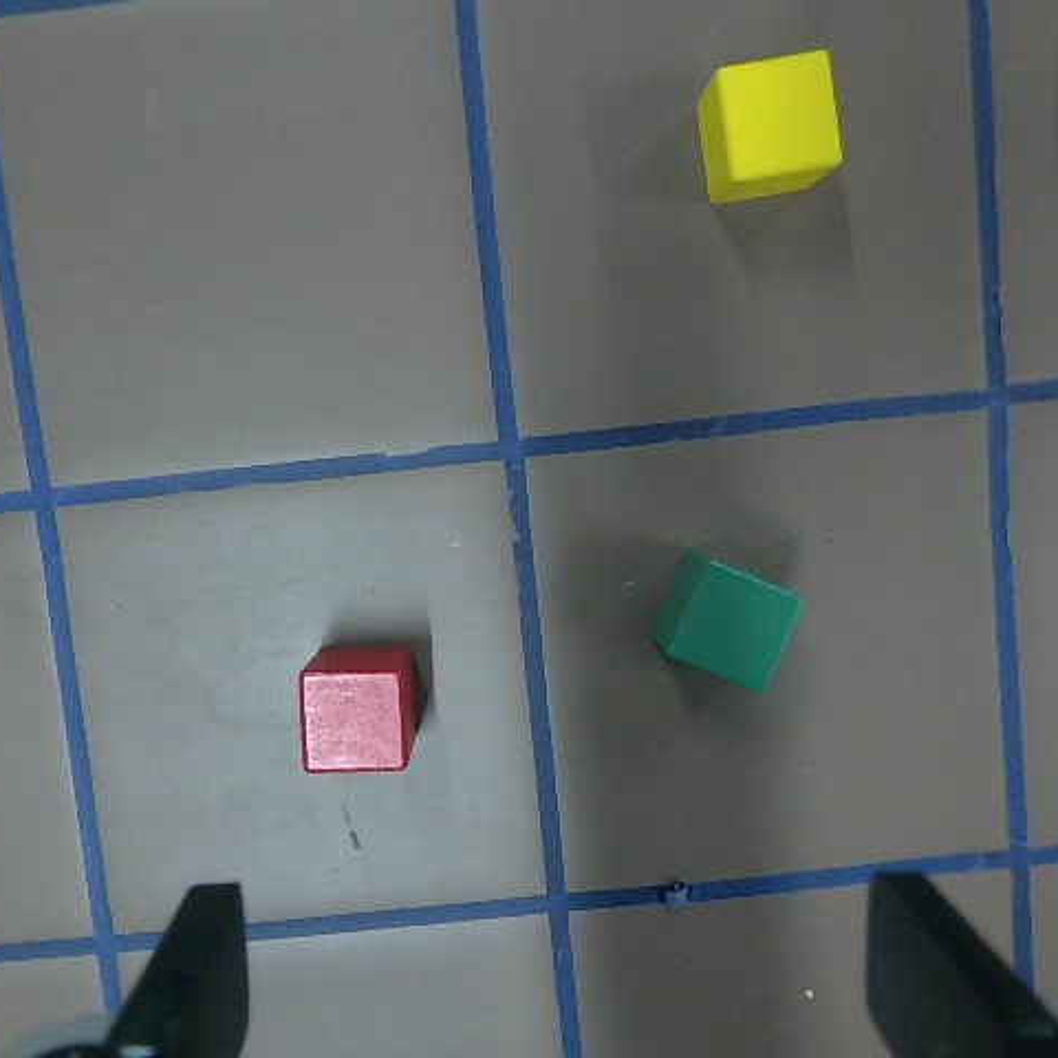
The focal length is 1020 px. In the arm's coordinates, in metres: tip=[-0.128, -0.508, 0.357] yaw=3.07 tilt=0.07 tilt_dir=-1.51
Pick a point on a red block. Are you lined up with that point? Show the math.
Red block: at (362, 704)
Where the gripper would land: (506, 617)
Offset right in the image ≈ -0.068 m
Offset up in the image ≈ -0.033 m
Image right, in the arm's axes = (cos(yaw), sin(yaw)) = (cos(3.07), sin(3.07)) = (-0.997, 0.072)
Image up, in the arm's axes = (-sin(yaw), cos(yaw)) = (-0.072, -0.997)
Move = offset right * image right + offset up * image up = -0.068 * (-0.997, 0.072) + (-0.033) * (-0.072, -0.997) = (0.070, 0.028) m
New position = tip + move = (-0.128, -0.508) + (0.070, 0.028) = (-0.058, -0.480) m
Distance to move = sqrt(0.070^2 + 0.028^2) = 0.075 m
Lined up (within 0.02 m)? 0.075 >= 0.02, so no
